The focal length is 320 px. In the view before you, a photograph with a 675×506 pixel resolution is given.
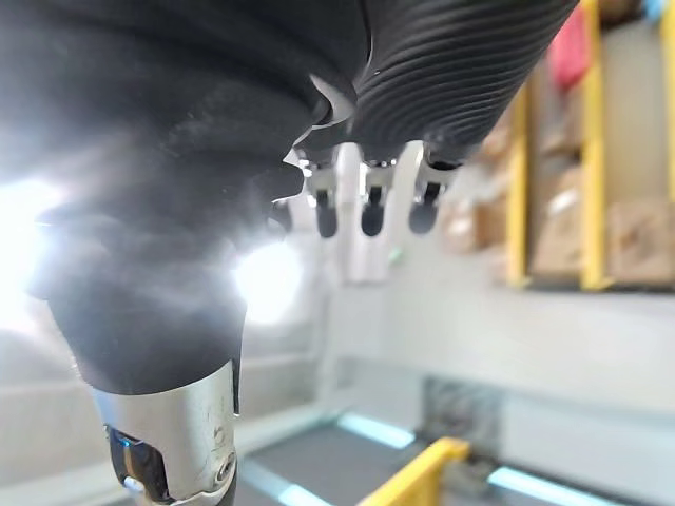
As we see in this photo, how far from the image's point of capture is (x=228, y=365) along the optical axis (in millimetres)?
75

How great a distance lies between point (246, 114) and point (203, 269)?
30 mm

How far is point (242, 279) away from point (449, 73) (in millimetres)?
59

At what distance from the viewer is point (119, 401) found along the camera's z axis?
65 millimetres

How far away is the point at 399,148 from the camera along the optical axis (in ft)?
0.317

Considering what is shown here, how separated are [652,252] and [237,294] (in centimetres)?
160.1

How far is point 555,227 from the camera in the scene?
4.565 feet

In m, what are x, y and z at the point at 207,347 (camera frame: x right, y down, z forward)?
(-0.027, 0.017, 0.070)

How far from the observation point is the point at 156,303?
6.1cm

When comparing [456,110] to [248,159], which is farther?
[456,110]

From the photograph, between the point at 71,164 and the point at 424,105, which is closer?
the point at 71,164

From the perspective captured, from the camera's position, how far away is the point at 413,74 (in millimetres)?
64

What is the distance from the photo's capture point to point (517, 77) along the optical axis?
68 mm

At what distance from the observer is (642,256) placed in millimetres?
1158

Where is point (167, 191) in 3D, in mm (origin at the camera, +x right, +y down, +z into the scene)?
(-26, -12, 51)

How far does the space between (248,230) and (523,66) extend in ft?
0.214

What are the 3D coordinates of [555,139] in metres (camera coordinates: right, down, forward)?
(0.995, -0.563, 1.400)

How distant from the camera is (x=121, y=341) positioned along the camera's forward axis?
61mm
